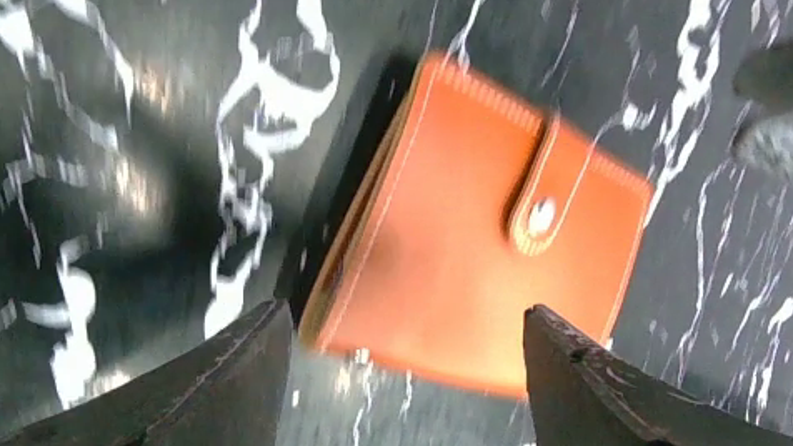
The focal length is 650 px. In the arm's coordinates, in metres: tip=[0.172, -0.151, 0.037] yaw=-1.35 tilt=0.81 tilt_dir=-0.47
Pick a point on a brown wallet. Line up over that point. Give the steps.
Brown wallet: at (488, 213)
Going straight down, the gripper lands at: (365, 290)
Gap right in the picture ≈ 0.037 m
Gap up in the picture ≈ 0.015 m
Picture right, in the arm's axes = (cos(yaw), sin(yaw)) = (cos(-1.35), sin(-1.35)) = (0.219, -0.976)
Picture up, in the arm's axes = (-sin(yaw), cos(yaw)) = (0.976, 0.219)
Move = gap right · picture right + gap up · picture up = 0.037 · (0.219, -0.976) + 0.015 · (0.976, 0.219) = (0.023, -0.033) m
Goal = tip + move = (0.172, -0.151) + (0.023, -0.033) = (0.195, -0.184) m
Distance to move = √(0.023² + (-0.033)²) = 0.040 m
Lined up before moving (within 0.02 m)? 0.040 ≥ 0.02, so no
